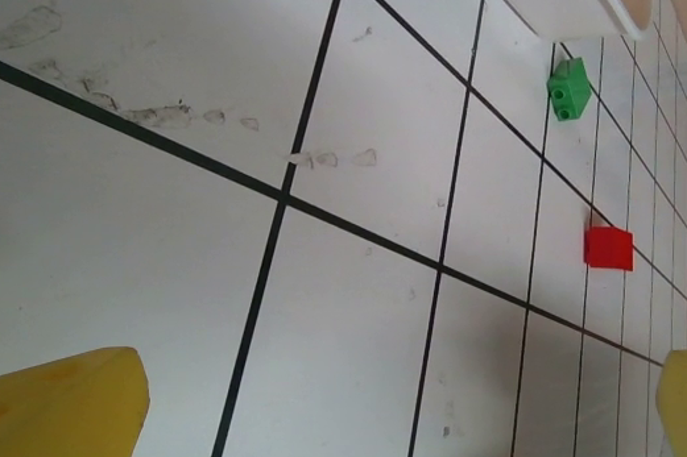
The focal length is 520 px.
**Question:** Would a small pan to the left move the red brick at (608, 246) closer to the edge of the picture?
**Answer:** yes

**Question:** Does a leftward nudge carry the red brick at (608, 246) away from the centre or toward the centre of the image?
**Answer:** toward the centre

